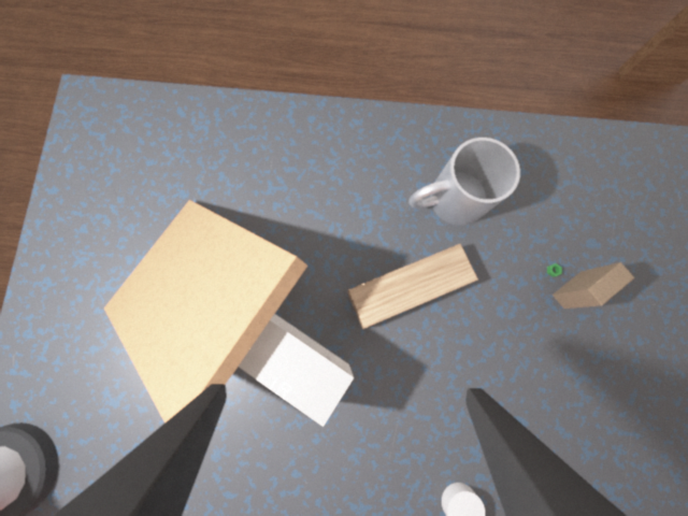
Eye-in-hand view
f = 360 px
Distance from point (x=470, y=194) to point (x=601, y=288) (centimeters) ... 16.4
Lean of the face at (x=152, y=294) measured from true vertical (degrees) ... 51
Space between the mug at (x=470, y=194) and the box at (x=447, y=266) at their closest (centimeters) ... 2.9
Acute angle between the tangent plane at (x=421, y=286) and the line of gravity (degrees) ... 90
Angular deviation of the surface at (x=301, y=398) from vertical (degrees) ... 90
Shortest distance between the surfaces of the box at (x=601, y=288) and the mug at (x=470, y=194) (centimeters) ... 11.8
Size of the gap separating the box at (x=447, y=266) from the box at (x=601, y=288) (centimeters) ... 9.5
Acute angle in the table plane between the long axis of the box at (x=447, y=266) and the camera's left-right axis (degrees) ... 23
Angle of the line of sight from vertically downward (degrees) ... 11
